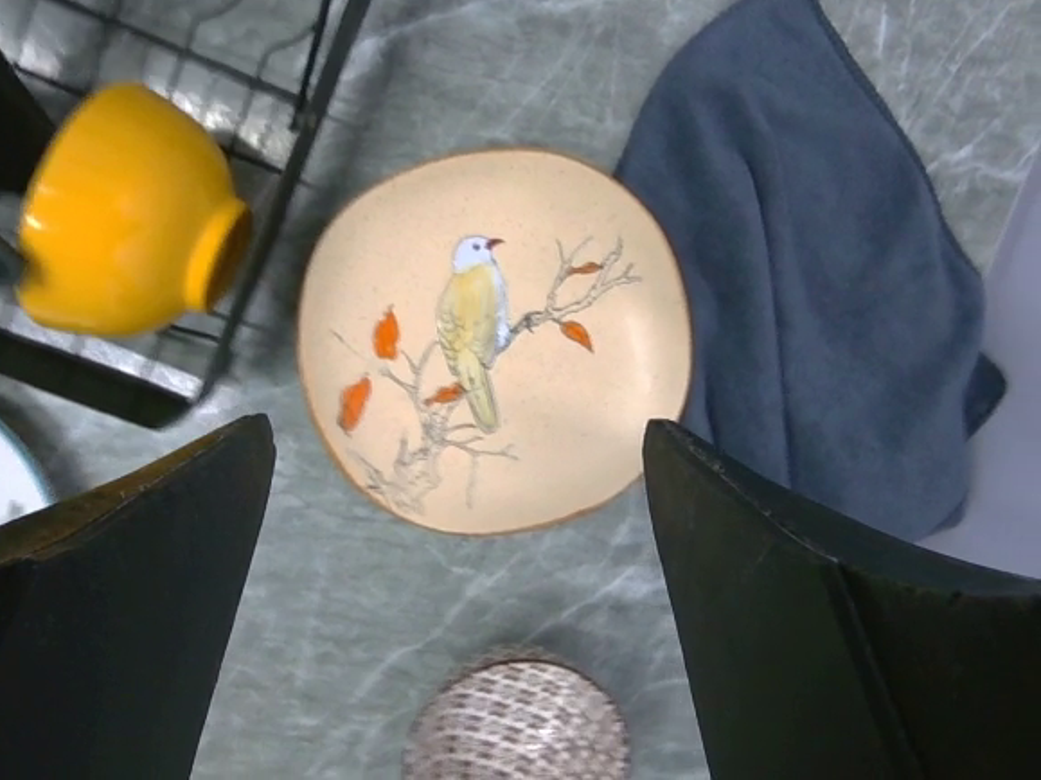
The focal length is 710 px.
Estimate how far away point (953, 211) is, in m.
0.40
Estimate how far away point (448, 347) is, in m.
0.38
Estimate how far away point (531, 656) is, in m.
0.36
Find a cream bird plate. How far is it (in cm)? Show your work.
Pixel: (495, 317)
Edge pixels: (302, 380), (686, 303)
Size in the image = sqrt((686 - 302)^2 + (380 - 303)^2) = 392 px
Physical size: about 20.1 cm
Depth = focal length * physical size / size in the image = 710 * 20.1 / 392 = 36.4 cm
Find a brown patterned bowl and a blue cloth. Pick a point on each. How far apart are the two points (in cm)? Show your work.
Brown patterned bowl: at (520, 716), depth: about 36.1 cm
Blue cloth: at (844, 376), depth: about 39.3 cm
Offset in the image plane: about 25.2 cm
Depth offset = 39.3 - 36.1 = 3.2 cm
Total distance = sqrt(offset in the image plane^2 + depth offset^2) = sqrt(25.2^2 + 3.2^2) = 25.4 cm
